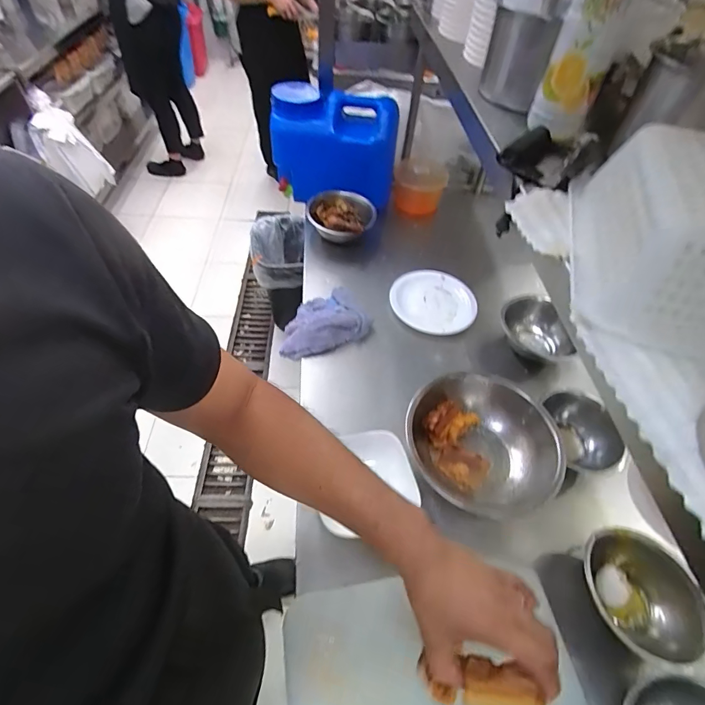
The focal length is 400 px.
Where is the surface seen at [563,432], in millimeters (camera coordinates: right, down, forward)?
(383, 144, 724)

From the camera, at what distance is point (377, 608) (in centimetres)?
50.5

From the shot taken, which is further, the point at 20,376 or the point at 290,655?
the point at 290,655

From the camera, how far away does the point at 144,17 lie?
1.839 metres

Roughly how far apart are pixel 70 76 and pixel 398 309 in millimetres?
2016

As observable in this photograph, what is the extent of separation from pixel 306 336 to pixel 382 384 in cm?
19.0

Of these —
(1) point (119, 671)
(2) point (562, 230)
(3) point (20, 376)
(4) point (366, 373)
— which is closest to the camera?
(3) point (20, 376)

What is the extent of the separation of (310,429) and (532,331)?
24.14 inches

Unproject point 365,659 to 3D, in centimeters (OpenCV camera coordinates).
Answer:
(1.6, 37.0, 48.1)

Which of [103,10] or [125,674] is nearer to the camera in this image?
[125,674]

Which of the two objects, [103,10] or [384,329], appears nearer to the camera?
[384,329]

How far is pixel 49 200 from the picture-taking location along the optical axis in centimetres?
21.6

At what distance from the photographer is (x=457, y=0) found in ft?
2.130

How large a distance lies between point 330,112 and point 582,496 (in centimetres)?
96.2

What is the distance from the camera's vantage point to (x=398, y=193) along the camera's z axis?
1.078m

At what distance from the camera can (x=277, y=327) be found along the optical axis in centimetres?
195.9

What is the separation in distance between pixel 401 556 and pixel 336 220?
2.444 feet

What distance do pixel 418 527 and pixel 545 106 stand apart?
0.493m

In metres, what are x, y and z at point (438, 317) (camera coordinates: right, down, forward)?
(0.189, -0.077, 0.874)

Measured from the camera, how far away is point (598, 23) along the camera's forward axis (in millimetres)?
380

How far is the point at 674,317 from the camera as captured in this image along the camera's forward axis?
0.273 m

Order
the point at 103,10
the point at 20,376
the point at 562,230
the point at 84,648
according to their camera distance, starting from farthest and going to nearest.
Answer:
1. the point at 103,10
2. the point at 562,230
3. the point at 84,648
4. the point at 20,376

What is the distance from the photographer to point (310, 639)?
489 millimetres
